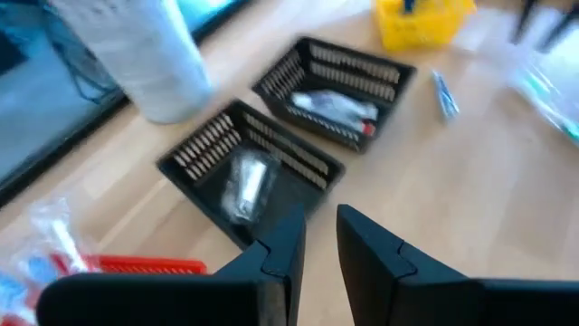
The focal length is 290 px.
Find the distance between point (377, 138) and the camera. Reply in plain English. The range from the camera to point (377, 138) is 34.0 centimetres.
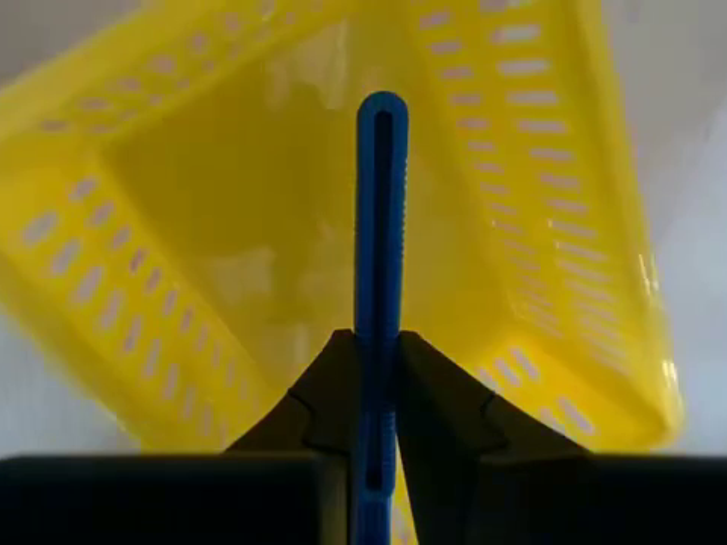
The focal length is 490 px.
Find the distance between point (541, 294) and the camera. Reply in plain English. The range from the camera to point (541, 294) is 15.4 centimetres.
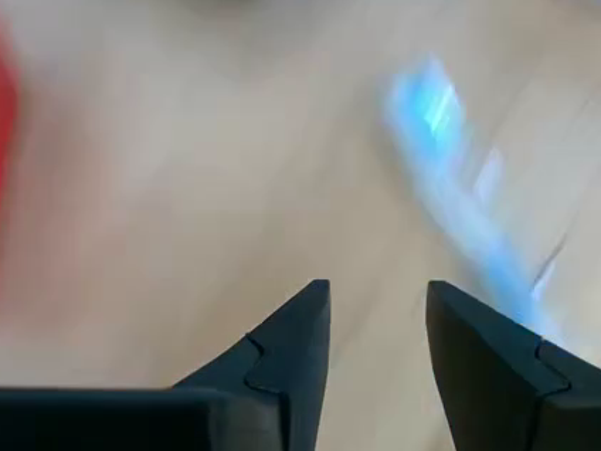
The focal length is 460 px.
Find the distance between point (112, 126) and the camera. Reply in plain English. The range from the camera to point (112, 126) is 16.7 centimetres.
